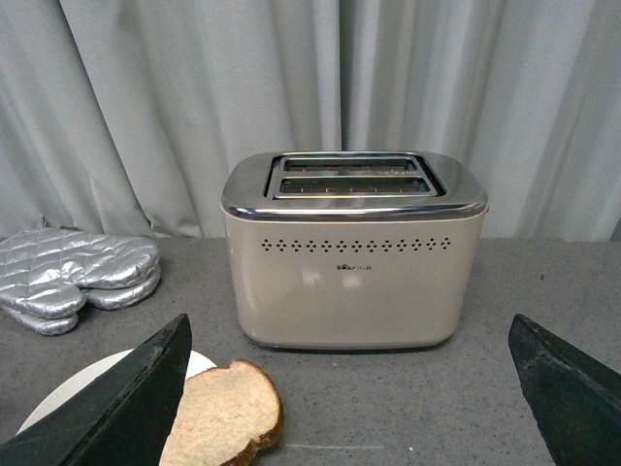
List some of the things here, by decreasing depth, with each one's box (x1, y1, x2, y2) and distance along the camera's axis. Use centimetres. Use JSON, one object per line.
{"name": "gray curtain", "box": [0, 0, 621, 241], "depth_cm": 51.7}
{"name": "silver oven mitt", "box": [0, 228, 159, 320], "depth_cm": 49.9}
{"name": "silver oven mitt", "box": [82, 264, 161, 311], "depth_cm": 48.5}
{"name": "silver oven mitt", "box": [0, 306, 79, 336], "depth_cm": 45.1}
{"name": "beige toaster", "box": [222, 151, 487, 350], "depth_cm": 34.4}
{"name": "bread slice", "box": [160, 360, 283, 466], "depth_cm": 33.0}

